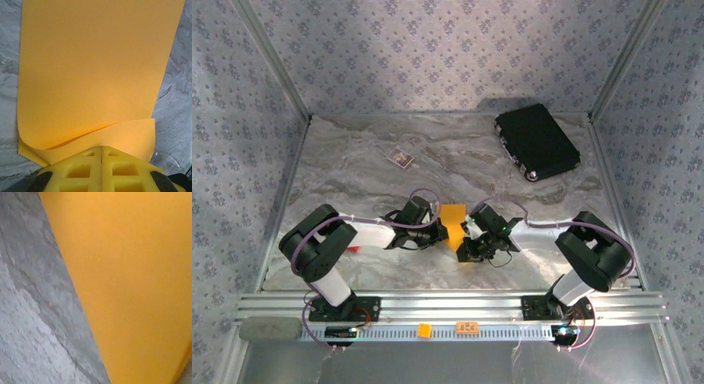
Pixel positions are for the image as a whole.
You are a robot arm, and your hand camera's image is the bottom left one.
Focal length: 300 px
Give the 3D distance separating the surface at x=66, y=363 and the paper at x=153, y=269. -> 5.2 cm.
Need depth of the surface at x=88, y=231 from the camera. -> 7.5 cm.
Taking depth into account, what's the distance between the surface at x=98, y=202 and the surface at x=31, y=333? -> 6.0 cm.
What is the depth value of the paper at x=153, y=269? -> 6.5 cm.
